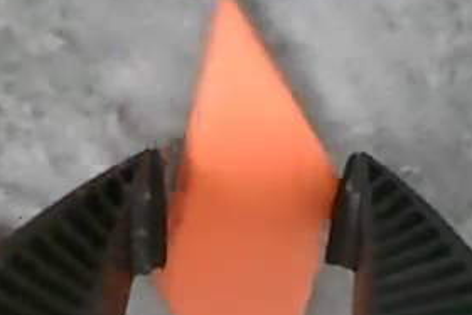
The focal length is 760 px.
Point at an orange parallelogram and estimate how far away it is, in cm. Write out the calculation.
Position in the image: (257, 182)
Endpoints: (175, 201), (322, 229)
Span in pixels = √((322 − 175)² + (229 − 201)²) = 150 px
Real span ≈ 2.5 cm
Depth = focal length × real span ÷ span in pixels = 760 × 2.5 ÷ 150 = 12.7 cm
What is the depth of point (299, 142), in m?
0.123
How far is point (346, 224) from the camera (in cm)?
11.7
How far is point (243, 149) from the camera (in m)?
0.122
